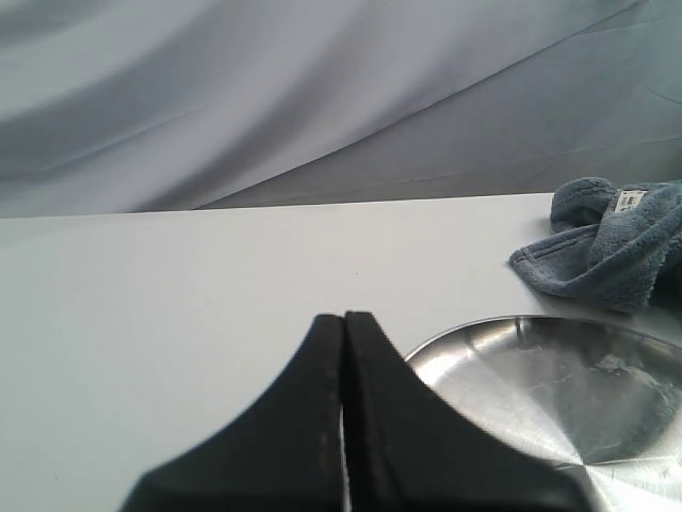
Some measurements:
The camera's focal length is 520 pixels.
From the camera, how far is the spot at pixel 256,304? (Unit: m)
Its depth is about 0.484 meters.
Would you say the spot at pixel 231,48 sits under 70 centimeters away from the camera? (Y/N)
N
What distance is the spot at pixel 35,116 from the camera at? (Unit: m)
The depth is 0.878 meters.
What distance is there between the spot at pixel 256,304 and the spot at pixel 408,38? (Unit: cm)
I'd say 63.5 centimeters.
